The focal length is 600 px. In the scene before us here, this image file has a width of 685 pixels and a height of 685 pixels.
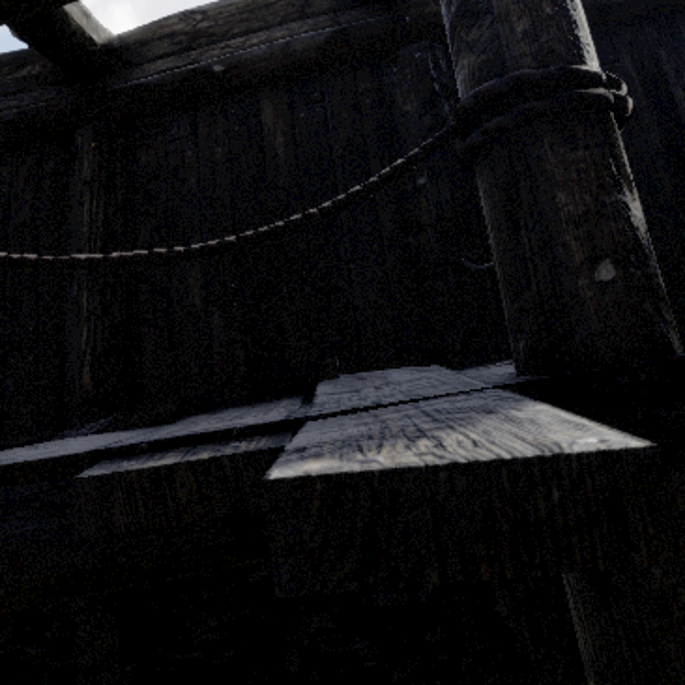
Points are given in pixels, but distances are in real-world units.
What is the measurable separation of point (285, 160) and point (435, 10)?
4.91 feet

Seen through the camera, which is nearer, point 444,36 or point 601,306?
point 601,306

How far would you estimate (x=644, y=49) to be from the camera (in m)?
4.17

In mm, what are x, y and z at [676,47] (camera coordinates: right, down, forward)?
(2327, -2063, 4164)

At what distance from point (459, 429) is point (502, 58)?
4.19ft

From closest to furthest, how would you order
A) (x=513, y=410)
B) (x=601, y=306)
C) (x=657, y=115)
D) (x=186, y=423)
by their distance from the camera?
(x=513, y=410) → (x=601, y=306) → (x=186, y=423) → (x=657, y=115)

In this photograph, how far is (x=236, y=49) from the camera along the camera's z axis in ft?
13.3

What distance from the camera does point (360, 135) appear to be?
4.05 m

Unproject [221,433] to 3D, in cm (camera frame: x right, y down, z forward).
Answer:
(-31, 23, 153)

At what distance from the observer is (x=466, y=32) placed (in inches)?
72.8

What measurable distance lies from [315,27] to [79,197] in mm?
2068

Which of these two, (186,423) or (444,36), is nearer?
(186,423)

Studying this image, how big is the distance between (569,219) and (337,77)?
2959 mm

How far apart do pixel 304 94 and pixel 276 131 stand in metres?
0.35

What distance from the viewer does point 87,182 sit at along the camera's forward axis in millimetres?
3927

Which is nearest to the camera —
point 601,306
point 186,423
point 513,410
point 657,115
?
point 513,410

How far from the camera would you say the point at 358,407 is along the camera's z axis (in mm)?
1568

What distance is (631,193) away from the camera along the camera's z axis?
1.73 meters

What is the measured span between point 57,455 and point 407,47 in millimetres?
3607

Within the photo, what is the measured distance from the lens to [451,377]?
1.99 metres

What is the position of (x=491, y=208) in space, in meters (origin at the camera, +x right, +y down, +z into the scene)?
(0.45, -0.41, 1.85)

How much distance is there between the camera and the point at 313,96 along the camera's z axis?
4094 mm
